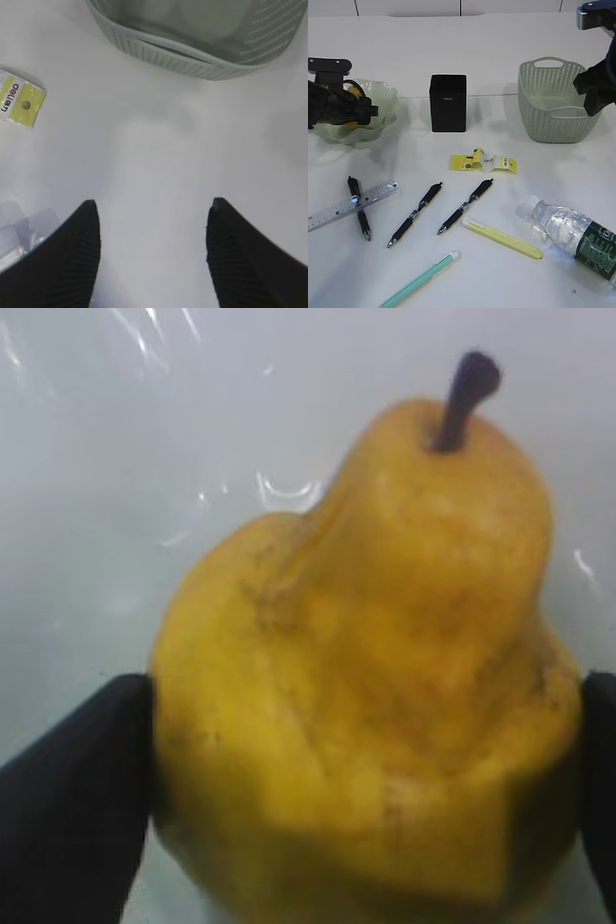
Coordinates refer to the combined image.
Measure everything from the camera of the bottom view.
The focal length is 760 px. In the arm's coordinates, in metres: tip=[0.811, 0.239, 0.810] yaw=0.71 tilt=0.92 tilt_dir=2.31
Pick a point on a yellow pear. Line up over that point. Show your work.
Yellow pear: pixel (365, 695)
Spot straight below the gripper: (365, 728)
Gap right in the image: about 0.002 m
Gap up in the image: about -0.007 m, ignoring height (the point only appears above the landing spot because of the viewpoint)
Image right, in the arm's axes = (cos(yaw), sin(yaw)) = (cos(0.71), sin(0.71)) = (0.758, 0.652)
Image up, in the arm's axes = (-sin(yaw), cos(yaw)) = (-0.652, 0.758)
Move = gap right * image right + gap up * image up = 0.002 * (0.758, 0.652) + (-0.007) * (-0.652, 0.758) = (0.006, -0.004) m
Goal = tip + move = (0.811, 0.239) + (0.006, -0.004) = (0.817, 0.235) m
Length of the move = sqrt(0.006^2 + (-0.004)^2) = 0.007 m
Lined up to begin with (within 0.02 m)? 0.007 < 0.02, so yes
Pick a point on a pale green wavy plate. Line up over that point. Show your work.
Pale green wavy plate: pixel (43, 462)
Spot straight below the gripper: (365, 728)
Gap right in the image: about -0.068 m
Gap up in the image: about 0.061 m
Image right, in the arm's axes = (cos(yaw), sin(yaw)) = (cos(0.71), sin(0.71)) = (0.758, 0.652)
Image up, in the arm's axes = (-sin(yaw), cos(yaw)) = (-0.652, 0.758)
Move = gap right * image right + gap up * image up = -0.068 * (0.758, 0.652) + 0.061 * (-0.652, 0.758) = (-0.091, 0.002) m
Goal = tip + move = (0.811, 0.239) + (-0.091, 0.002) = (0.720, 0.241) m
Length of the move = sqrt((-0.091)^2 + 0.002^2) = 0.091 m
Lined up to begin with (within 0.02 m)? 0.091 >= 0.02, so no
